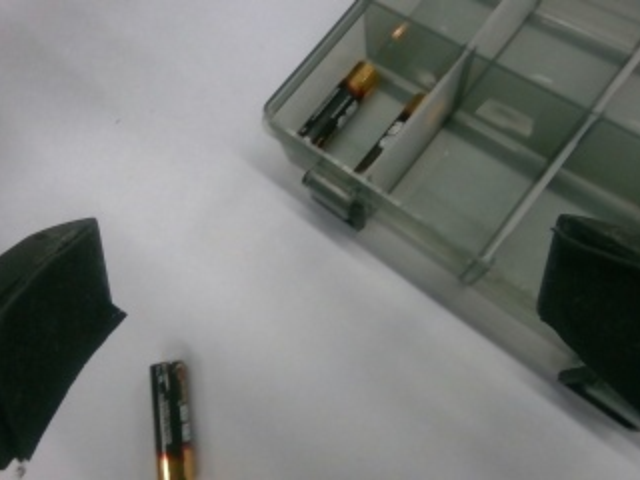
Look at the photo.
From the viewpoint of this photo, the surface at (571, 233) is 8.5 cm away.
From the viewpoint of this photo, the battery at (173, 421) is 16.8 cm away.
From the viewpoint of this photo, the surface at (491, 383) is 16.9 cm away.
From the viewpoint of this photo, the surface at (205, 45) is 22.9 cm away.
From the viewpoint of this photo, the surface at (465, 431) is 16.5 cm away.
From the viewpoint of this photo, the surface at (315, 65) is 17.5 cm away.
